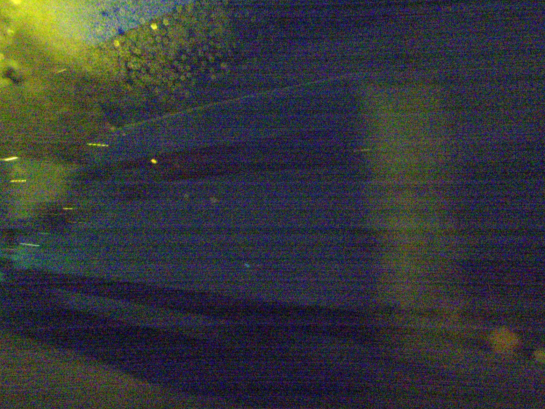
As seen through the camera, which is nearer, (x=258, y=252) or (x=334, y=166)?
(x=334, y=166)

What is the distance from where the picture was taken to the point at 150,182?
3672mm

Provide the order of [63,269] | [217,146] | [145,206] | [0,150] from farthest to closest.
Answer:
1. [0,150]
2. [63,269]
3. [145,206]
4. [217,146]

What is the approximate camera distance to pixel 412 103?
2.90m

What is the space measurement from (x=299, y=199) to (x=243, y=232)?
578 mm

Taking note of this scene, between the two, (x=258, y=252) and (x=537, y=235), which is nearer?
(x=258, y=252)

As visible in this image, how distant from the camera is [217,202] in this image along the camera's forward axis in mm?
3180

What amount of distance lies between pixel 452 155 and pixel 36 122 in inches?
538

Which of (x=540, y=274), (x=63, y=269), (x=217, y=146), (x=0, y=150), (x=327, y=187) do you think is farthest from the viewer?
(x=0, y=150)

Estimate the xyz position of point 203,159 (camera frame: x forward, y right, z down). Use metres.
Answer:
(3.35, -0.68, -0.43)

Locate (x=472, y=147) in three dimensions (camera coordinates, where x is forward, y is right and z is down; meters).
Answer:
(7.76, 4.44, -1.21)

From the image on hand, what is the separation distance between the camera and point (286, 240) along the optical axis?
2.76 meters

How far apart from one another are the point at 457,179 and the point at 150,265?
7.09 meters

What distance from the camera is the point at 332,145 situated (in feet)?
8.80

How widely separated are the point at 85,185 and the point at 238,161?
2.33 m

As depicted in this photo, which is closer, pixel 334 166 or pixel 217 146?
pixel 334 166

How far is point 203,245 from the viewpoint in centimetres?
319

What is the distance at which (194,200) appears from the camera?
3337mm

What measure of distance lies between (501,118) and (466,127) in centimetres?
67

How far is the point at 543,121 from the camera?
23.4 feet

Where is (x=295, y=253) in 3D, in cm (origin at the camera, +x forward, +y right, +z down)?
(270, 18, 37)

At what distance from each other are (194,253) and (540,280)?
700 centimetres

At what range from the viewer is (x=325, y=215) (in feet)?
8.66
